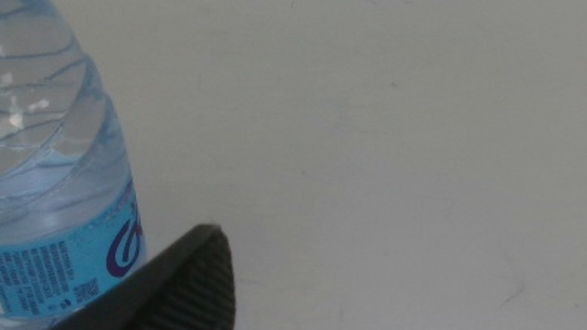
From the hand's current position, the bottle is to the left.
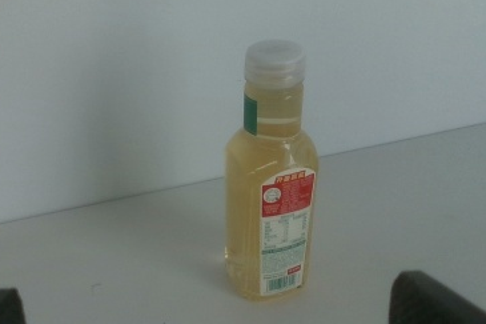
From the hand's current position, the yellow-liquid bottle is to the right.
